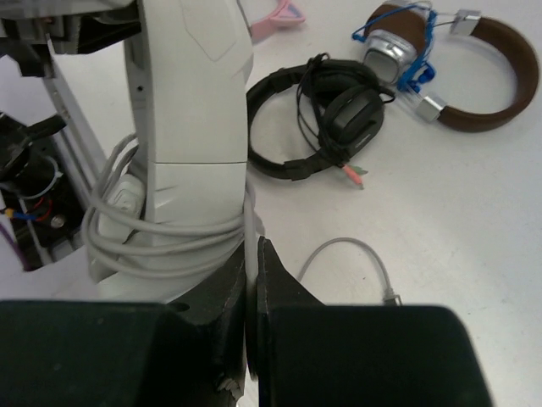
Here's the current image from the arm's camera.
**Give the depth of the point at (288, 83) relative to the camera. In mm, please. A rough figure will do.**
444 millimetres.

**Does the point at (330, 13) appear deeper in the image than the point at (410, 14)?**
Yes.

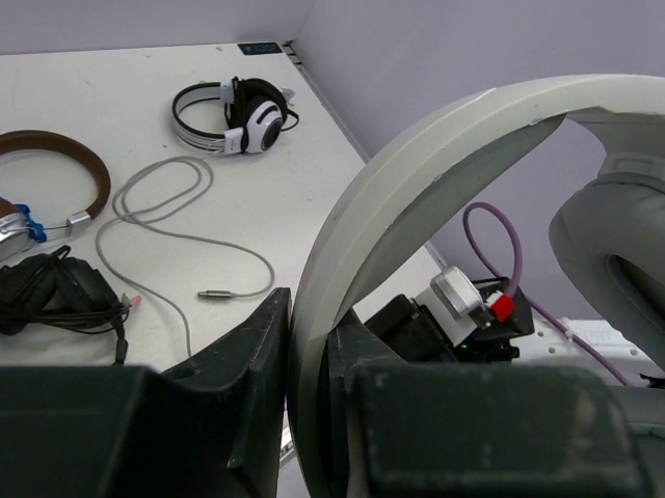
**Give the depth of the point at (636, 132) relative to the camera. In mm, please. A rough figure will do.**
121 millimetres.

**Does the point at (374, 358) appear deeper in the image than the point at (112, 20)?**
No.

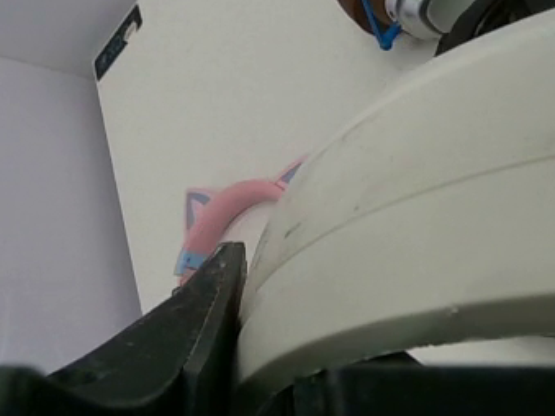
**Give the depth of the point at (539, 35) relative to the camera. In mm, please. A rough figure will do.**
69 millimetres.

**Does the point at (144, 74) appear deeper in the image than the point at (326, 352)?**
Yes.

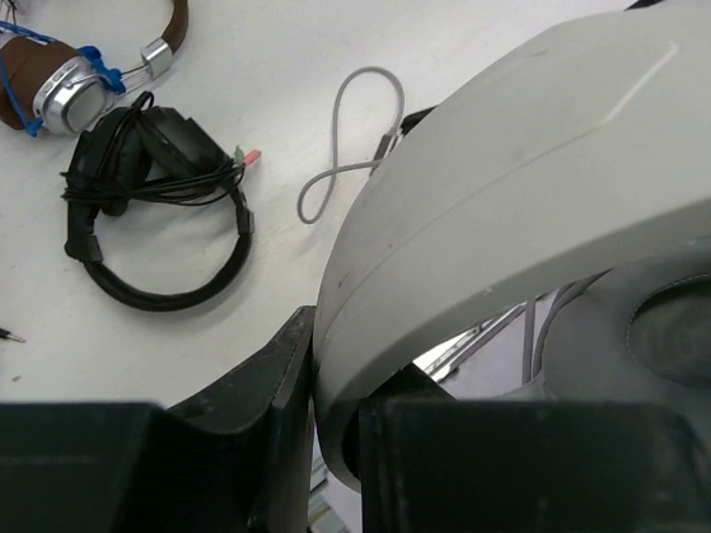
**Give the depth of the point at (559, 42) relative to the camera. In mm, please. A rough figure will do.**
84 millimetres.

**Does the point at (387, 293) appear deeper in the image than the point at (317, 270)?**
No.

